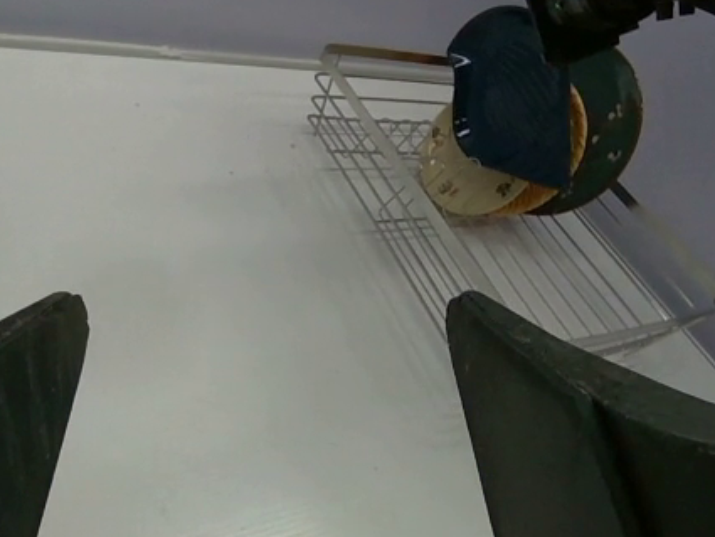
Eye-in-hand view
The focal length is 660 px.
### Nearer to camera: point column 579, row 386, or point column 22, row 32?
Point column 579, row 386.

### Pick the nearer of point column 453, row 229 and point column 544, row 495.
Point column 544, row 495.

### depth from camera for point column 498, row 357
0.120 metres.

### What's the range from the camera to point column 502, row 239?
0.800 metres.

